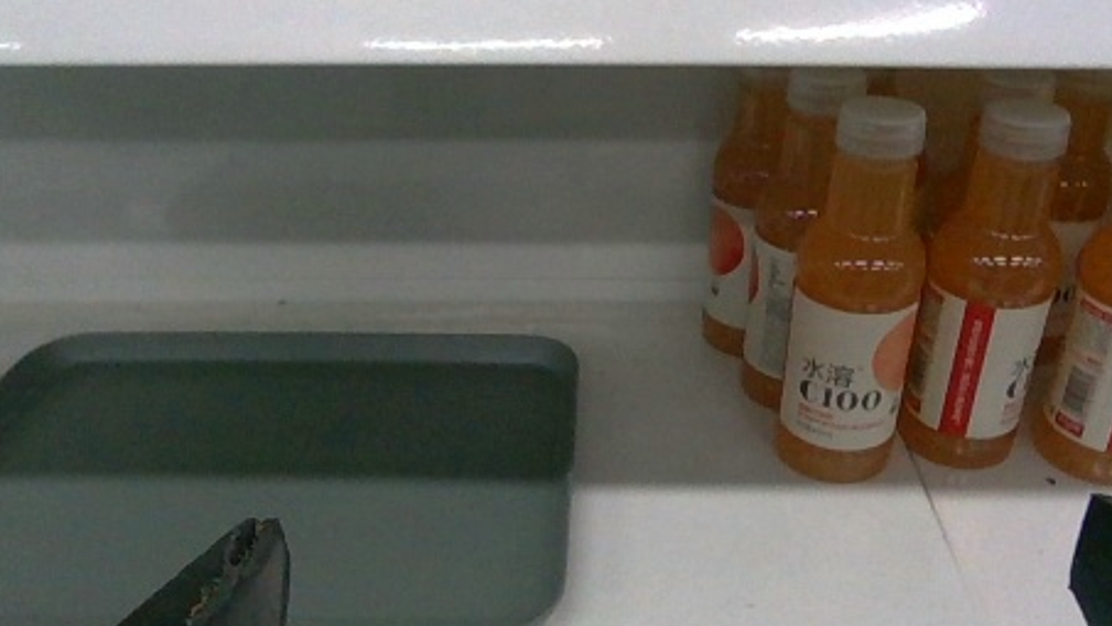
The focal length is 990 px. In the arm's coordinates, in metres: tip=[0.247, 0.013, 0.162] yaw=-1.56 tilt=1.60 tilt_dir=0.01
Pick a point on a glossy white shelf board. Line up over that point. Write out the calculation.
Glossy white shelf board: at (769, 575)
Spot straight below the gripper: below the picture
Offset right in the picture ≈ 0.072 m
Offset up in the picture ≈ 0.272 m
Picture right, in the arm's axes = (cos(yaw), sin(yaw)) = (cos(-1.56), sin(-1.56)) = (0.011, -1.000)
Picture up, in the arm's axes = (-sin(yaw), cos(yaw)) = (1.000, 0.011)
Move = offset right * picture right + offset up * picture up = 0.072 * (0.011, -1.000) + 0.272 * (1.000, 0.011) = (0.273, -0.069) m
New position = tip + move = (0.247, 0.013) + (0.273, -0.069) = (0.520, -0.056) m
Distance to move = sqrt(0.273^2 + (-0.069)^2) = 0.282 m
Lined up already (within 0.02 m)? 0.282 >= 0.02, so no
